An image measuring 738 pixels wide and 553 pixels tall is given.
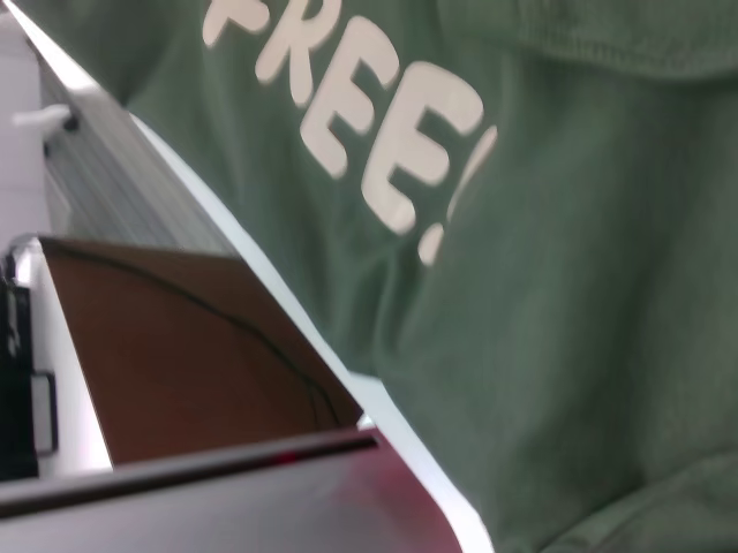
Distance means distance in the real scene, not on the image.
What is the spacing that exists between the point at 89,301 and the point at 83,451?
19.2cm

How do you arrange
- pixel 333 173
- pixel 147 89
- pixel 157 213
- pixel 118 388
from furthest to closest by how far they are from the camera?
1. pixel 157 213
2. pixel 118 388
3. pixel 147 89
4. pixel 333 173

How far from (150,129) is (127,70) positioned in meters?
0.039

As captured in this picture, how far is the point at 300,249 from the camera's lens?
12.78 inches

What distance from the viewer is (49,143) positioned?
2.200 meters

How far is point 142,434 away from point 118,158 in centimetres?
132.9

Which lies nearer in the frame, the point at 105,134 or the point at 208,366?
the point at 208,366

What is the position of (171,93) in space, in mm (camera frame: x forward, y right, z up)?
(387, -113, 102)

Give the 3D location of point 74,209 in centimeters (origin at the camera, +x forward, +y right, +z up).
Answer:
(208.6, -89.3, 20.4)

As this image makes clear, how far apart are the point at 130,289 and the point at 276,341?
0.747 feet

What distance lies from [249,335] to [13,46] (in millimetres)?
1725

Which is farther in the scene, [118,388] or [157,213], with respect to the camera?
[157,213]

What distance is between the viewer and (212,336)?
3.197 ft

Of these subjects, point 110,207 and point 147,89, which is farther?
point 110,207

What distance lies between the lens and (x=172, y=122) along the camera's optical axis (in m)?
0.385

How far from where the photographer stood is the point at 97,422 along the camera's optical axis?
0.745 meters

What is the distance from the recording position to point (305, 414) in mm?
938

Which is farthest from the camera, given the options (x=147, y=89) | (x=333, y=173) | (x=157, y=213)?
(x=157, y=213)

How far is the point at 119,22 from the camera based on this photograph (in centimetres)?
40.0

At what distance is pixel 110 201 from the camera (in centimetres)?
193.2

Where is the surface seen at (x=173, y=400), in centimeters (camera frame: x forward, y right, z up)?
(82.0, -23.6, -14.3)

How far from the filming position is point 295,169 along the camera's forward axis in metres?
0.328

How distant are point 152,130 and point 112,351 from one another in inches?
19.76
